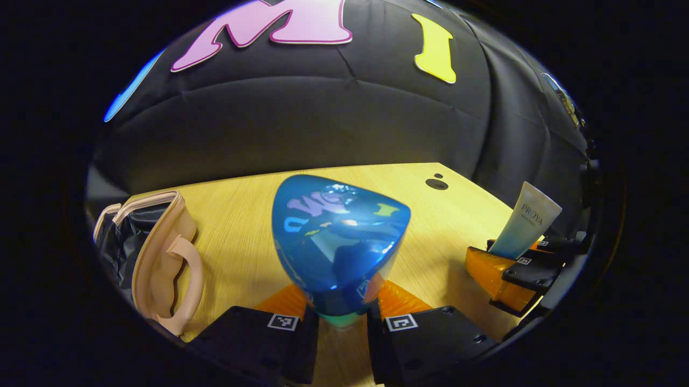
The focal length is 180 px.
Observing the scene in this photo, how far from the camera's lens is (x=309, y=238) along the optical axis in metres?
0.068

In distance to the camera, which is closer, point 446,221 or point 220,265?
point 220,265

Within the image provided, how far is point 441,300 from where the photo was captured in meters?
0.140

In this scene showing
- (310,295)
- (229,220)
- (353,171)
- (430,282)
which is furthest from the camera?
(353,171)

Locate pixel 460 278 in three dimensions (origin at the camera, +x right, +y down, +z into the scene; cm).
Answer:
(15.1, 12.1, 16.1)

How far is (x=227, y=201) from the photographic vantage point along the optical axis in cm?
29.1

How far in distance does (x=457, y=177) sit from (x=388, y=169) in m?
0.212

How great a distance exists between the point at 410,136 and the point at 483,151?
0.356 m

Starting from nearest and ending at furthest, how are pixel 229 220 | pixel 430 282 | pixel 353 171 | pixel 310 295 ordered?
pixel 310 295, pixel 430 282, pixel 229 220, pixel 353 171

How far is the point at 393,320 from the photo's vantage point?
6.4 centimetres

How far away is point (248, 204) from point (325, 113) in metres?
0.242

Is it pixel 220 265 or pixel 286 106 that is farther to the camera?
pixel 286 106

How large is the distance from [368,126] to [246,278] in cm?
36.5

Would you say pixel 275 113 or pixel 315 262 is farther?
pixel 275 113

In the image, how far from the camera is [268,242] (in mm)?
219

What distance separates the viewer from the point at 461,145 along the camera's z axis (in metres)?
0.413

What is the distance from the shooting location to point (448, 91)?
29.0 cm

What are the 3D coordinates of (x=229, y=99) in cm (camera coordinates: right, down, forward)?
(-20.5, -19.8, 20.8)

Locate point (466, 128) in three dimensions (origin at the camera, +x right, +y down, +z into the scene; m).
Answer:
(0.363, -0.230, 0.375)

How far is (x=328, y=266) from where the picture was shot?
62 millimetres

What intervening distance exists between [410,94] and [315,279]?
0.397m

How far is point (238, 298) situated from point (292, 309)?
122mm

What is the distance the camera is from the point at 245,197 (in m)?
0.304
